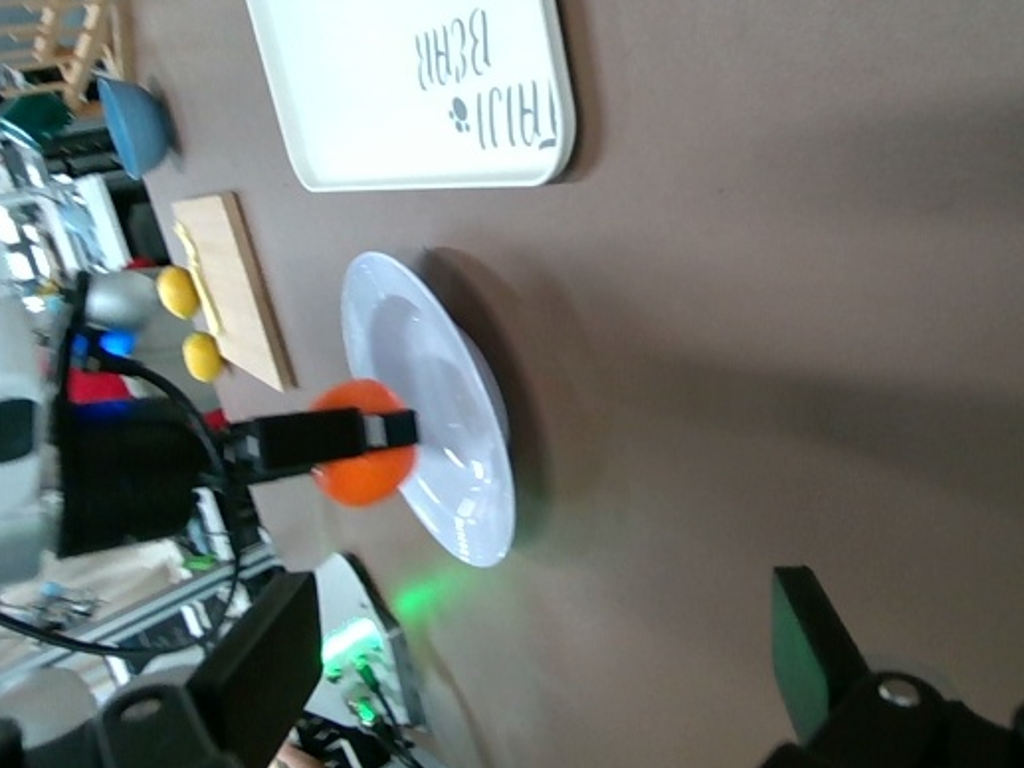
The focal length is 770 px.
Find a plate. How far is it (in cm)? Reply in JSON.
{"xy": [403, 341], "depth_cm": 54.3}
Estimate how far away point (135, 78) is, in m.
1.120
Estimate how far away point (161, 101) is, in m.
1.029
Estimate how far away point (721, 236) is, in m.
0.292
